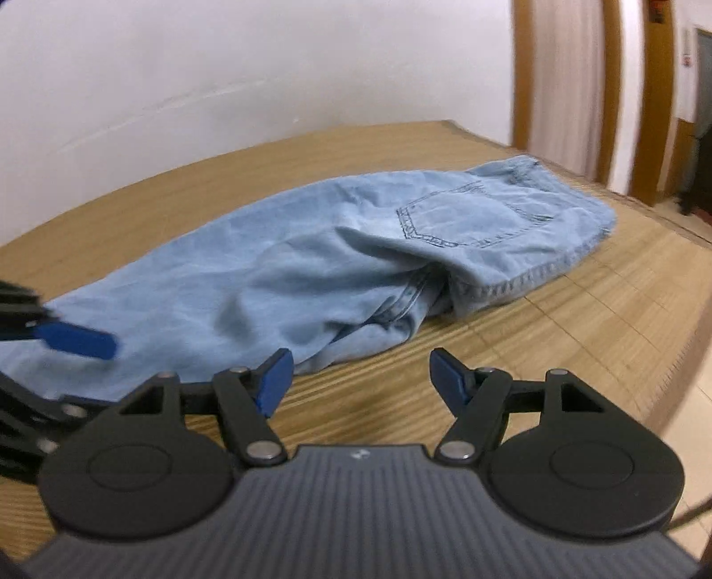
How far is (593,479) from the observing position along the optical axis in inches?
1.63

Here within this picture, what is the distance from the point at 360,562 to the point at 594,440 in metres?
0.055

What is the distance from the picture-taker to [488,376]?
0.311 ft

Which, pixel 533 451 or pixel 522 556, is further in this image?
pixel 533 451

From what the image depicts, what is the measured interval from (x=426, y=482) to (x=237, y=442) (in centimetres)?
4.0

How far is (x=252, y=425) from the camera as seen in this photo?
0.070m

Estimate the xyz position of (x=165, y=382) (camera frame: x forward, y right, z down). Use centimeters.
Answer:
(8.4, -5.5, 2.5)

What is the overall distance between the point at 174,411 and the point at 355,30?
82.4cm

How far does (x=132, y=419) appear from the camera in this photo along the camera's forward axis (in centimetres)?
6.1

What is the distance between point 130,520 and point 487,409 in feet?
0.266

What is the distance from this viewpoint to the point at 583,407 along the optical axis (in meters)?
0.071

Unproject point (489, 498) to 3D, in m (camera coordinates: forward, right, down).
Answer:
(0.044, 0.023, 0.033)

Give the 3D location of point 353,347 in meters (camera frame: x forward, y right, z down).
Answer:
(0.198, 0.002, 0.029)

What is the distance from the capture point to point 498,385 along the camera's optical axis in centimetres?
8.7

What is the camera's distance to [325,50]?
58.1 centimetres

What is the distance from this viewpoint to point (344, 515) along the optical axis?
1.68 inches

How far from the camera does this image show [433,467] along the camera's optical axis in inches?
2.12

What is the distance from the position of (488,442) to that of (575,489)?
0.024 meters

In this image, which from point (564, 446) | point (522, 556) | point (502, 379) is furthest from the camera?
point (502, 379)

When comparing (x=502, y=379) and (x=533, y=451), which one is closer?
(x=533, y=451)

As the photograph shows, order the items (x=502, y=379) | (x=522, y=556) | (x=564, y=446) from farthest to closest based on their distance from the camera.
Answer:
1. (x=502, y=379)
2. (x=564, y=446)
3. (x=522, y=556)

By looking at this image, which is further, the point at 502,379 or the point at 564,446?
the point at 502,379
